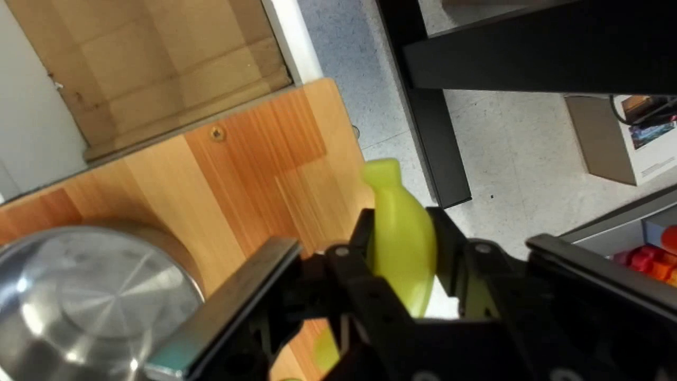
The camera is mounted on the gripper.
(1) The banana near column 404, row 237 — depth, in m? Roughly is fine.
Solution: Its depth is about 0.15 m.
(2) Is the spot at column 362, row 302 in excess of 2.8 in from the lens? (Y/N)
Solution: Y
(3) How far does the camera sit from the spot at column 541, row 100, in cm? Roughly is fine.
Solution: Around 85 cm.
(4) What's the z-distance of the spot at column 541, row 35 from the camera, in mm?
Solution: I'd say 370 mm.
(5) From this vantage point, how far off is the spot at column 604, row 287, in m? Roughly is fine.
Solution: Somewhere near 0.10 m.
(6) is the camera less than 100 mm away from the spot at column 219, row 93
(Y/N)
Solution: N
